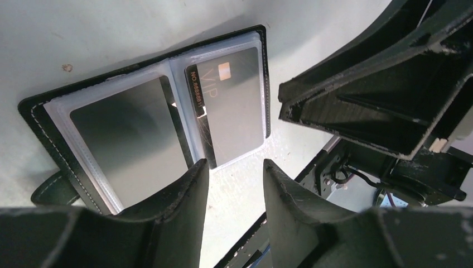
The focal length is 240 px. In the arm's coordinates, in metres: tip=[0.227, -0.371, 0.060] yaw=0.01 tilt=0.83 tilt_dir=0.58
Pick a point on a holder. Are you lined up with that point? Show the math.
Holder: pixel (39, 120)
Spot straight below the gripper: (201, 142)
Error right in the picture: about -0.083 m
Error up in the picture: about 0.040 m
Picture right, in the arm's axes = (cos(yaw), sin(yaw)) = (cos(0.01), sin(0.01)) = (1.000, 0.010)
Picture up, in the arm's axes = (-sin(yaw), cos(yaw)) = (-0.010, 1.000)
Move = error right * picture right + error up * picture up = -0.083 * (1.000, 0.010) + 0.040 * (-0.010, 1.000) = (-0.083, 0.039) m
New position = tip + move = (0.227, -0.371) + (-0.083, 0.039) = (0.144, -0.332) m
Length of the move = sqrt((-0.083)^2 + 0.039^2) = 0.092 m
Lined up (within 0.02 m)? 0.092 >= 0.02, so no
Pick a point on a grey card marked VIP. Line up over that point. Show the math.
Grey card marked VIP: pixel (234, 109)
Spot straight below the gripper: (201, 142)
Error right in the picture: about 0.029 m
Error up in the picture: about 0.019 m
Picture right, in the arm's axes = (cos(yaw), sin(yaw)) = (cos(0.01), sin(0.01)) = (1.000, 0.010)
Picture up, in the arm's axes = (-sin(yaw), cos(yaw)) = (-0.010, 1.000)
Move = error right * picture right + error up * picture up = 0.029 * (1.000, 0.010) + 0.019 * (-0.010, 1.000) = (0.029, 0.019) m
New position = tip + move = (0.227, -0.371) + (0.029, 0.019) = (0.256, -0.352) m
Length of the move = sqrt(0.029^2 + 0.019^2) = 0.035 m
Already lined up (within 0.02 m)? 0.035 >= 0.02, so no
